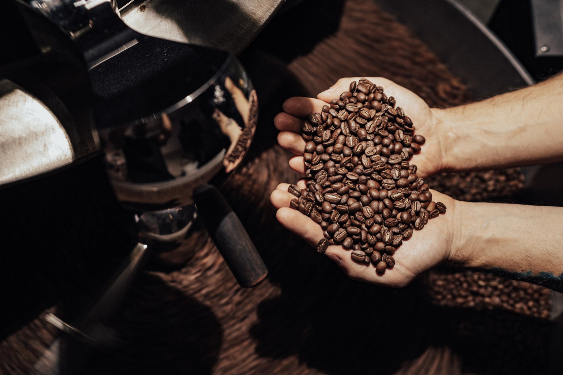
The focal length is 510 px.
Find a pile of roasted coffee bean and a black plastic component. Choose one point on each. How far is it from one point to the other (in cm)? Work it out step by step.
Pile of roasted coffee bean: pixel (364, 176), depth: about 52.4 cm
Black plastic component: pixel (230, 236), depth: about 45.3 cm
Difference in the image plane: about 14.1 cm
Depth difference = 52.4 - 45.3 = 7.1 cm
Distance = sqrt(difference in the image plane^2 + depth difference^2) = sqrt(14.1^2 + 7.1^2) = 15.8 cm
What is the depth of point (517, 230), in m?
0.52
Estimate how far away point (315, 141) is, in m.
0.54
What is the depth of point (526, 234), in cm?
51.9
